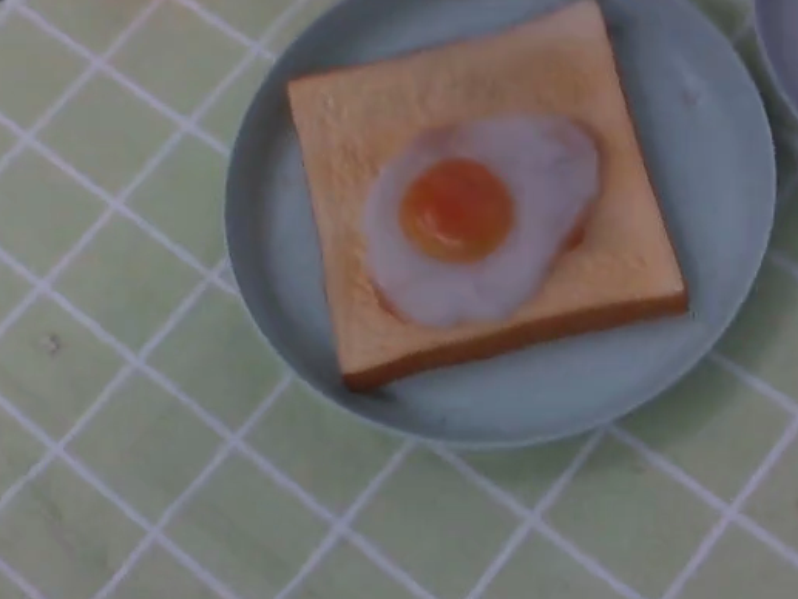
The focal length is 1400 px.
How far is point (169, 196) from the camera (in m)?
0.52
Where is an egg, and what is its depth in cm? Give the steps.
Position in the image: (482, 196)
Endpoints: (364, 236), (590, 206)
Span in the image = √((590 − 364)² + (236 − 206)²) = 228 px
Actual span ≈ 7.7 cm
Distance from the camera = focal length × actual span / span in the image = 1400 × 7.7 / 228 = 47.3 cm
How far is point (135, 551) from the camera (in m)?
0.47
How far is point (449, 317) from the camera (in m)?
0.46
